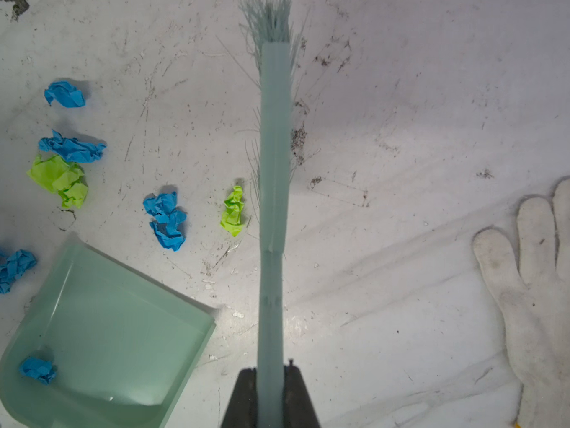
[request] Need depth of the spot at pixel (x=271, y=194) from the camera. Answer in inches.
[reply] 3.8 inches
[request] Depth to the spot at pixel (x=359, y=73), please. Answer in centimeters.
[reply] 23.1 centimeters
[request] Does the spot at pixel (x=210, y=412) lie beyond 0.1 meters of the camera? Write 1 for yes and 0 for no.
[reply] 1
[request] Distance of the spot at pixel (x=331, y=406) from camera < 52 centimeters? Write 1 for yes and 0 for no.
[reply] 1
